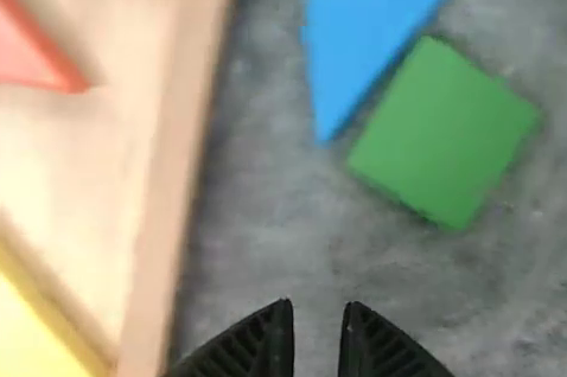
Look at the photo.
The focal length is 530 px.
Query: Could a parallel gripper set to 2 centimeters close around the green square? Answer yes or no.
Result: No
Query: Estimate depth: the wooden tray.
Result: Approx. 12.9 centimeters
